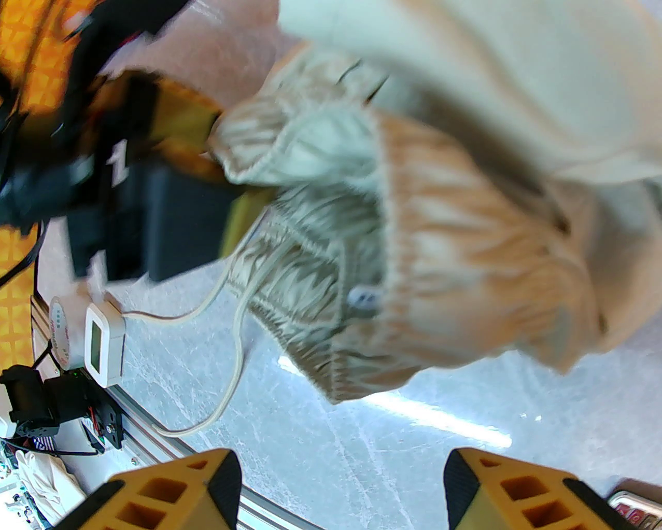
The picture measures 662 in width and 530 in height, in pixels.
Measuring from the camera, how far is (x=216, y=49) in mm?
261

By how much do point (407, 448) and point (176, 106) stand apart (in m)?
0.244

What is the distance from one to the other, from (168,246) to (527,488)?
14.7cm

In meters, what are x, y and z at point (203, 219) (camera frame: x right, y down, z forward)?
(-0.050, -0.018, 0.130)

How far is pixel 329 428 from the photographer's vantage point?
21.0cm

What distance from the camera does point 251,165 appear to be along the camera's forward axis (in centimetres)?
12.4

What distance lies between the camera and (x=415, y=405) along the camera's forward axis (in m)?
0.188

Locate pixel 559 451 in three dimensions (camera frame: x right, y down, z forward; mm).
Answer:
(136, 108, 147)

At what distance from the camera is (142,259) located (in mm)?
134

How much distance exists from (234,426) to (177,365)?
75 millimetres

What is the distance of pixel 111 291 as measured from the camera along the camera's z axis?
0.318 m

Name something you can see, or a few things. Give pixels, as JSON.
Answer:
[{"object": "shorts", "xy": [465, 269]}]

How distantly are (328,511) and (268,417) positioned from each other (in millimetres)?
88

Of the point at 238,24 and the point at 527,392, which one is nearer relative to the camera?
the point at 527,392

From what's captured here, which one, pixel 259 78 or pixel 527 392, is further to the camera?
pixel 259 78

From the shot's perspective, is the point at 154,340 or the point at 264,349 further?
the point at 154,340

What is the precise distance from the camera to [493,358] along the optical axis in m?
0.171

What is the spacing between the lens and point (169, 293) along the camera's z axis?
0.275 metres
